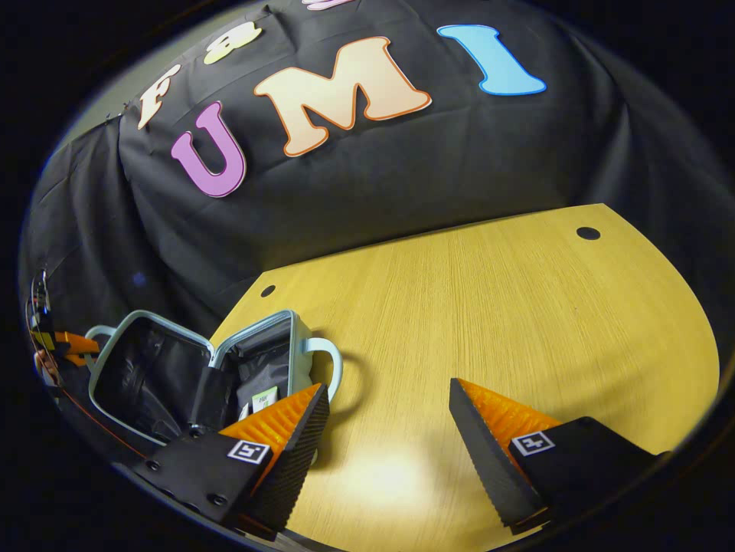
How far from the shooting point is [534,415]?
0.08 meters

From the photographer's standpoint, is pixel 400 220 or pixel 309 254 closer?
pixel 400 220

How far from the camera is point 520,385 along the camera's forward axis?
0.740 feet

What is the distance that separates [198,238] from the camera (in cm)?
70.7

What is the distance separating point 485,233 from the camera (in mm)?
506

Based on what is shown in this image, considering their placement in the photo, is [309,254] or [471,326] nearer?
[471,326]

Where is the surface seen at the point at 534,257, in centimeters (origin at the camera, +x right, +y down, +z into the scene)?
(31.4, -4.4, 38.7)

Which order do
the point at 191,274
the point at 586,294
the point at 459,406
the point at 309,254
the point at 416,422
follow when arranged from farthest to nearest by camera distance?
the point at 191,274
the point at 309,254
the point at 586,294
the point at 416,422
the point at 459,406

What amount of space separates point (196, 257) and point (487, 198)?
3.176 feet

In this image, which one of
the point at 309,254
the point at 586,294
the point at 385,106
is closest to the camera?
the point at 586,294

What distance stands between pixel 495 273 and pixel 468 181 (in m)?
0.25

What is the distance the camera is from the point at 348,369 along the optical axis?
353mm

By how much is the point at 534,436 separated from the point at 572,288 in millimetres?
356

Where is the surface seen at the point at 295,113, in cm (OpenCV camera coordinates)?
(-17.6, -43.0, 43.4)

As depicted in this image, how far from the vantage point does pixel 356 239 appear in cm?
63.8

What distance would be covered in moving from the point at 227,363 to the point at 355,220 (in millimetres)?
472

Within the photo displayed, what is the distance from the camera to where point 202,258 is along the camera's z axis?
2.493ft

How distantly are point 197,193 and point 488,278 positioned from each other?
2.718ft

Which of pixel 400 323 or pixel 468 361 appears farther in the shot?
pixel 400 323

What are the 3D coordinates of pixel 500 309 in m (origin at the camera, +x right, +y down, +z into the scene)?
(0.202, 0.057, 0.332)

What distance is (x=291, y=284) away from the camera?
0.65 metres

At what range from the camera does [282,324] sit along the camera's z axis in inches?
16.14

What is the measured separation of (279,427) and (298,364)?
239 mm
